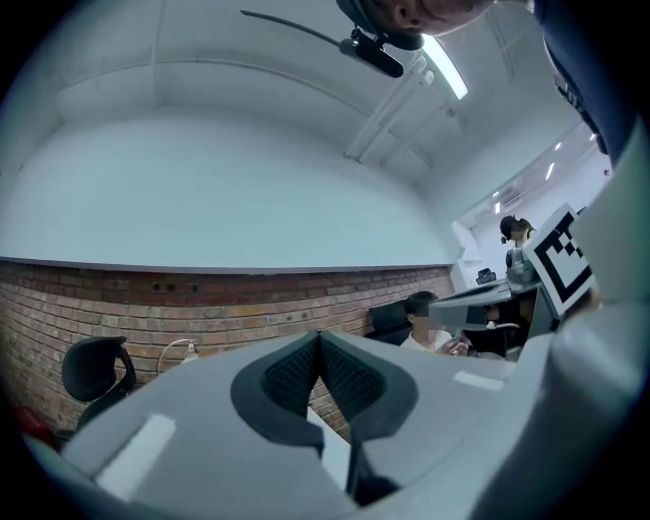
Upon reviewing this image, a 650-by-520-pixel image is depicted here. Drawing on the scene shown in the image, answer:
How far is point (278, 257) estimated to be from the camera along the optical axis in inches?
28.41

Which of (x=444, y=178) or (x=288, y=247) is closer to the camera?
(x=288, y=247)

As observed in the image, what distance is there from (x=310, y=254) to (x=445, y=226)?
259.2 cm

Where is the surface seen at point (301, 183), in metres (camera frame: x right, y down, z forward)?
(-0.141, -0.529, 1.018)

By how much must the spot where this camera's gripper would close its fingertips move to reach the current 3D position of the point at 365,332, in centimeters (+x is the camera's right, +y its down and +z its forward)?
(28.1, 43.9, 82.0)

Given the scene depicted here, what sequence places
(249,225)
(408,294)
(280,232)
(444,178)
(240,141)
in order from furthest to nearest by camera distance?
(444,178) → (408,294) → (240,141) → (280,232) → (249,225)

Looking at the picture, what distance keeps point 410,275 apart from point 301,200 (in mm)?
1297

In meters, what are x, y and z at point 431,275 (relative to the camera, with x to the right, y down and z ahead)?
(1.391, 0.226, 1.694)

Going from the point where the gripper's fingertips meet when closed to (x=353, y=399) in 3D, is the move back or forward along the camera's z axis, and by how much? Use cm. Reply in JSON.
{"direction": "back", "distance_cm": 4.3}

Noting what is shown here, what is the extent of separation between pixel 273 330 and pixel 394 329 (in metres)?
0.762

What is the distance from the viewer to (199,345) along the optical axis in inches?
20.24

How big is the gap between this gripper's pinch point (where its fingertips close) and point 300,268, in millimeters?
671

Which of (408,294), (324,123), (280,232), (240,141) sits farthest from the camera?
(324,123)

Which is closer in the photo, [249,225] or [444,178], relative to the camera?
[249,225]

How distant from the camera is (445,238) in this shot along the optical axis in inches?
84.68

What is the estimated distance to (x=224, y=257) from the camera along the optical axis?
1.966ft

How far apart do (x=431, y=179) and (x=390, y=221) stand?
1971mm

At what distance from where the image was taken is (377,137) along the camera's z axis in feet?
4.621

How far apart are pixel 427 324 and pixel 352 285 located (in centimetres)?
51.8

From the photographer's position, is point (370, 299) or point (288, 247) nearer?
point (288, 247)

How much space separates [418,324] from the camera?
71.6cm

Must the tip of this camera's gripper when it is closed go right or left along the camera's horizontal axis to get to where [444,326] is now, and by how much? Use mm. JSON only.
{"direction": "right", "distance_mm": 124}

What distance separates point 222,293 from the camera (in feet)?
2.151

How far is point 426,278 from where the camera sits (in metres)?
1.595

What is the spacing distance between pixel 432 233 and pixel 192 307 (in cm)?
267.4

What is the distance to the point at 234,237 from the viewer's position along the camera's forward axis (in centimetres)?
65.4

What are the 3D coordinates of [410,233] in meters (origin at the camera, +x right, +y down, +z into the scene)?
(0.993, -0.276, 1.548)
